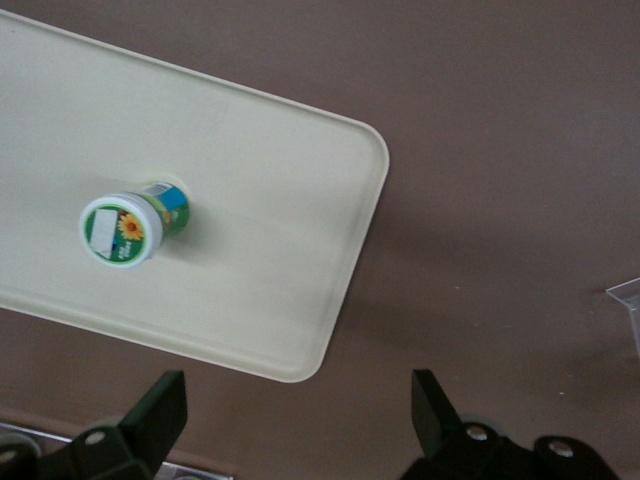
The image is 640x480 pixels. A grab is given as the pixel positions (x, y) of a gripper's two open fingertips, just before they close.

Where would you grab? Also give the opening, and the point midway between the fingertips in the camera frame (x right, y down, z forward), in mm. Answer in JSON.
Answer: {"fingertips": [[107, 179], [163, 263]], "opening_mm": 75, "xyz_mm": [-145, -14, 296]}

